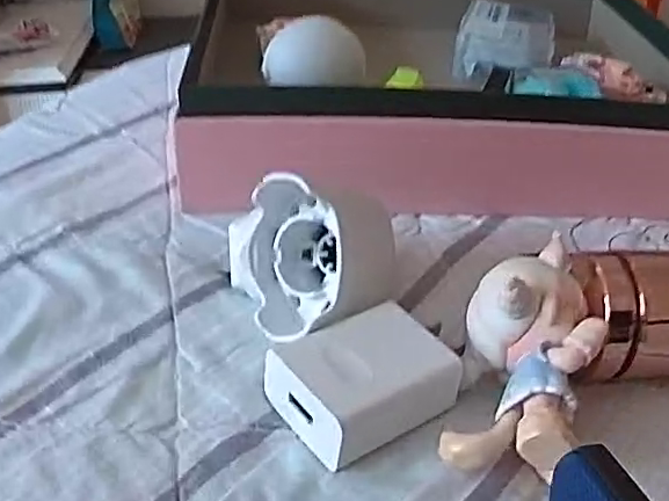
Question: If the camera photo were rotated 180 degrees, which side of the white charger would the rose-gold cylinder at x=661, y=305 appear on: right or left?
Answer: left

Question: On a mirror-reversed display of this view, which side of the white charger would the rose-gold cylinder at x=661, y=305 show up on, left or right?
Answer: left

